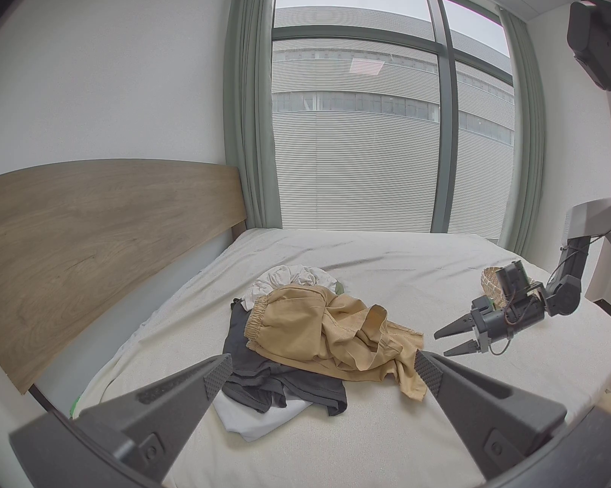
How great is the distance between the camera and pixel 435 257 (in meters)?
0.912

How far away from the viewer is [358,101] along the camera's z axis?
1.276 meters

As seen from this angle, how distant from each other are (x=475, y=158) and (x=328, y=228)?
55.29 inches

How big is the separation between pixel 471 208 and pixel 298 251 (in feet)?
5.074

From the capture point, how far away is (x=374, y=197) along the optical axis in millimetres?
1485

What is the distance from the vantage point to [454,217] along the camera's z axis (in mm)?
1400

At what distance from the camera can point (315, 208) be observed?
1.520 meters

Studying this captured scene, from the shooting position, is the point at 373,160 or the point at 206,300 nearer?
the point at 206,300

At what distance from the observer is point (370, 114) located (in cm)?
130.1

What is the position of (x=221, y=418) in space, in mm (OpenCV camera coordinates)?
(-129, 253, 211)

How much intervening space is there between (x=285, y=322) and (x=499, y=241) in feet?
6.978

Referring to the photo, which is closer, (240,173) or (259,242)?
(259,242)

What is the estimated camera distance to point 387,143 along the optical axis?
4.462ft

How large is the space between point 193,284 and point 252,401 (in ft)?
1.824

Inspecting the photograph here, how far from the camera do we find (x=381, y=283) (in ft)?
2.260

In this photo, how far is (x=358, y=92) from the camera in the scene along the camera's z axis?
125.5 cm

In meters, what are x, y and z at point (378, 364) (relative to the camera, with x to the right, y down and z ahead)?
(0.141, 0.234, 0.323)

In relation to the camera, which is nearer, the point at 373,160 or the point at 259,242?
the point at 259,242

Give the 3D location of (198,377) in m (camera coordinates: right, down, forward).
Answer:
(-0.044, 0.052, 0.063)

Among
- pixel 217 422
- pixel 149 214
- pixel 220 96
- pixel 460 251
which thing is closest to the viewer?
pixel 217 422

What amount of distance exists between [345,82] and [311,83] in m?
0.253

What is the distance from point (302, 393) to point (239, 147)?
1.433 m

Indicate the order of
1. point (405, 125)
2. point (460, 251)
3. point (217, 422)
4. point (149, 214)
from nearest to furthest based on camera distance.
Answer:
point (217, 422) → point (149, 214) → point (460, 251) → point (405, 125)
